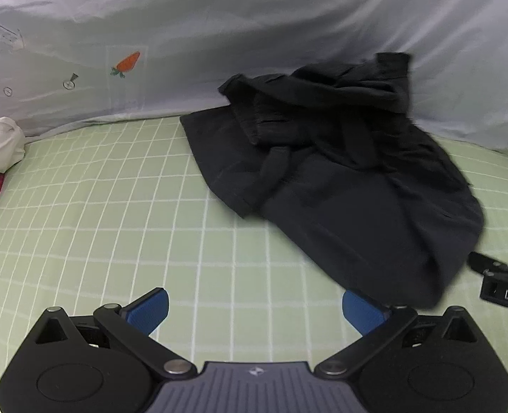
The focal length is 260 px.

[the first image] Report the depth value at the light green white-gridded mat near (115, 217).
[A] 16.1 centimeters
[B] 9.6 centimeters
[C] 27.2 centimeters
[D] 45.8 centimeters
C
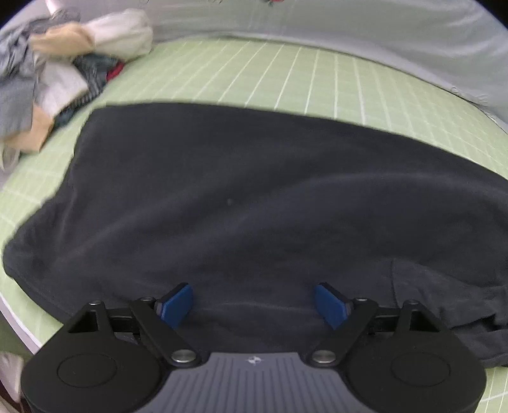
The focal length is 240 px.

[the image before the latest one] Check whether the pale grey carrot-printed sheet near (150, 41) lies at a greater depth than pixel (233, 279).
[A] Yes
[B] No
A
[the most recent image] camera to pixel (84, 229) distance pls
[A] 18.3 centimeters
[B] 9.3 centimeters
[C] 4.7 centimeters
A
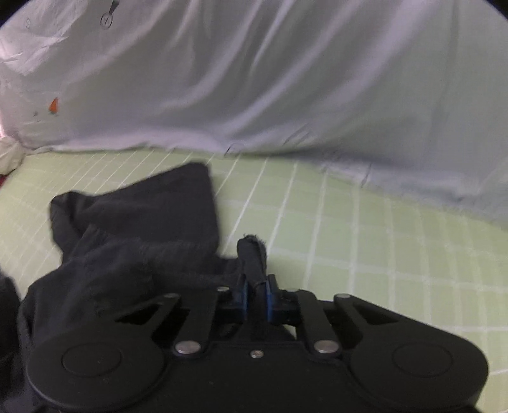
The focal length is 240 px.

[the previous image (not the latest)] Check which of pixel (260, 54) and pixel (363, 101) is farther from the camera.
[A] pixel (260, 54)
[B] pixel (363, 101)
A
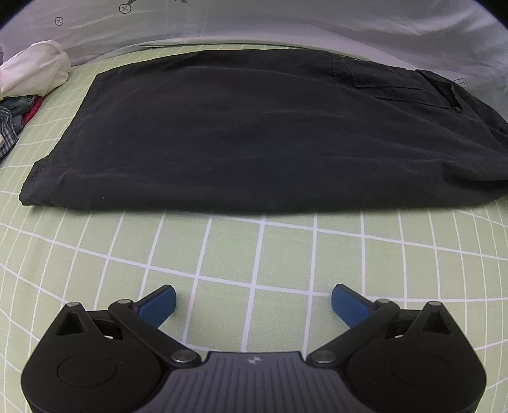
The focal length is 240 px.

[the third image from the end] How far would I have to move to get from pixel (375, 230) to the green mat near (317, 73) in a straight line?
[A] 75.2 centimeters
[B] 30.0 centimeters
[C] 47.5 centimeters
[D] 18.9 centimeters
B
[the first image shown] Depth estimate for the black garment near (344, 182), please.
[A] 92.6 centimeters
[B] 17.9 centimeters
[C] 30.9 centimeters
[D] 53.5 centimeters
C
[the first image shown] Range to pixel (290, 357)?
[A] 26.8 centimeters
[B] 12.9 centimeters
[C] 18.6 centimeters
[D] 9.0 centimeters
C
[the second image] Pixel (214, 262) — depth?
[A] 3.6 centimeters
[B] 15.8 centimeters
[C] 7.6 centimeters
B
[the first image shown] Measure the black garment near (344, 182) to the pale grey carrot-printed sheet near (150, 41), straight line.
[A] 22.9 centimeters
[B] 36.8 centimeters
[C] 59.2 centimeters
B
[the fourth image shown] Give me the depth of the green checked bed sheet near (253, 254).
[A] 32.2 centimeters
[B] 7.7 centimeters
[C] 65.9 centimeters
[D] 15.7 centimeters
D
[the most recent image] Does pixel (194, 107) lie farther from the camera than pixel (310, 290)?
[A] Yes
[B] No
A
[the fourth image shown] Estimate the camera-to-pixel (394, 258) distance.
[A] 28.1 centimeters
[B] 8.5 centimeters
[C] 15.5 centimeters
C
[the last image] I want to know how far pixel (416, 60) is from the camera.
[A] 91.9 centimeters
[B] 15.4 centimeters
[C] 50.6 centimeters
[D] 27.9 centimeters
D
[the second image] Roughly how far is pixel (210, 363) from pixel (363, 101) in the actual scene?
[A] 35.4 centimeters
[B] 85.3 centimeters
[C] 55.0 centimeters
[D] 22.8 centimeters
A
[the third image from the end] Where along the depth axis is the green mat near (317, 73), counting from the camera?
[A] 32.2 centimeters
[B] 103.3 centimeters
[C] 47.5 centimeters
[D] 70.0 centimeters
A
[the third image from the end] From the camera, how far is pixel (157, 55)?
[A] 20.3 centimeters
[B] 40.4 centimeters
B
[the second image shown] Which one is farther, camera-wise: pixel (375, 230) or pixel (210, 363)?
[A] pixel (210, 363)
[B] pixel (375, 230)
B
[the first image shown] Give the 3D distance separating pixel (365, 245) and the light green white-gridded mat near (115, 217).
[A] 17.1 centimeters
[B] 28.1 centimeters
B
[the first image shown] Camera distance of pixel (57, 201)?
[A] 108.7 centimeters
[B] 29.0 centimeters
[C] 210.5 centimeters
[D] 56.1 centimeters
B
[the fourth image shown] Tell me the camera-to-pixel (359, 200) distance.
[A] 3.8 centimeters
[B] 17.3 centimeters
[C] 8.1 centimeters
B
